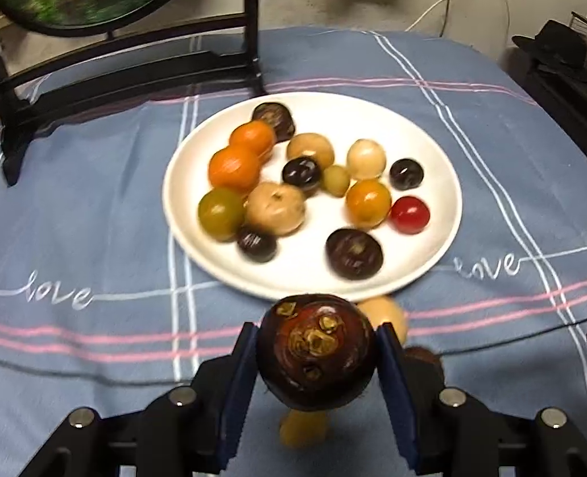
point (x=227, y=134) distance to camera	340 mm
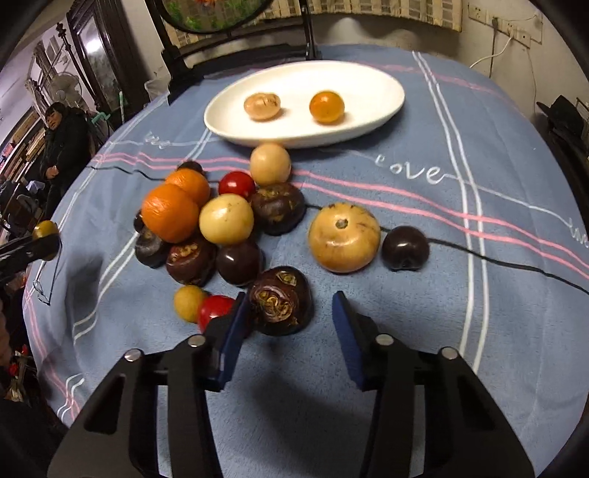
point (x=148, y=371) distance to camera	59 mm
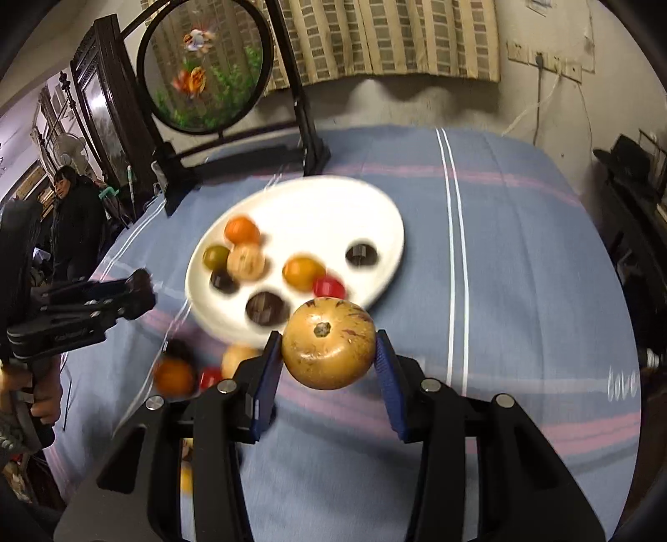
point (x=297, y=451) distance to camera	163 mm
